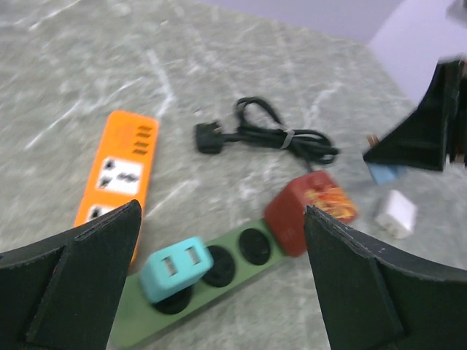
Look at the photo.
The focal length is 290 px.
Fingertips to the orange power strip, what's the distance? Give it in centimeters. 14.8
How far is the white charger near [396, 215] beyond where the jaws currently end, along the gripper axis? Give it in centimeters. 13.2
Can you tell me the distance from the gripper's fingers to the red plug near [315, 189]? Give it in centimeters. 13.1
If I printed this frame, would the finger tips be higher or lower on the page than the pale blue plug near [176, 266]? Higher.
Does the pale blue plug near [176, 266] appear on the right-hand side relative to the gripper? No.
